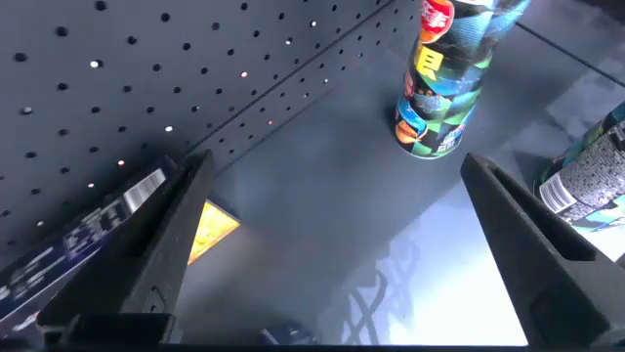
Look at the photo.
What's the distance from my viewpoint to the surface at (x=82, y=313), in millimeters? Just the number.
64
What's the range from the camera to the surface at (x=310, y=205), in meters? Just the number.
0.297
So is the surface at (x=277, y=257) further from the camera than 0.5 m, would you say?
No.
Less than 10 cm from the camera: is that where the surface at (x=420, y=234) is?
No.
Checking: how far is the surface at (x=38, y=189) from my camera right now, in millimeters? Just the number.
213
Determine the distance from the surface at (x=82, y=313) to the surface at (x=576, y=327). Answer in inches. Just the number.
4.2
